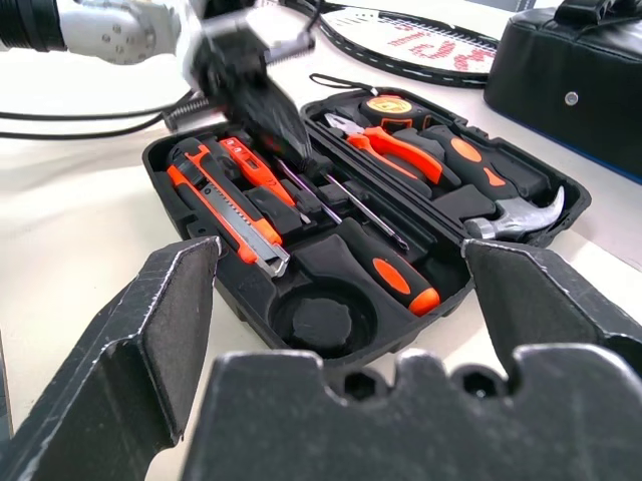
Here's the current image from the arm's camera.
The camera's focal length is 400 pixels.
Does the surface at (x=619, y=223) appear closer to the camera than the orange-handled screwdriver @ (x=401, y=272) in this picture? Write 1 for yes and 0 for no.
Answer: 0
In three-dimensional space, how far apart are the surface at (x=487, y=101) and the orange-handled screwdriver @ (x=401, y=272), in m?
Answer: 0.357 m
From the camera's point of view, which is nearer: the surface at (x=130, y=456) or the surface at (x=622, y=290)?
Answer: The surface at (x=130, y=456)
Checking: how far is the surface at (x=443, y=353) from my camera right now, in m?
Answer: 0.230 m
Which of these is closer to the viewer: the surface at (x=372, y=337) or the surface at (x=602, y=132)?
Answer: The surface at (x=372, y=337)
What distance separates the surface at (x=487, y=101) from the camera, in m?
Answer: 0.494 m
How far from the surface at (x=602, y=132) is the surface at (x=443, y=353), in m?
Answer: 0.319 m
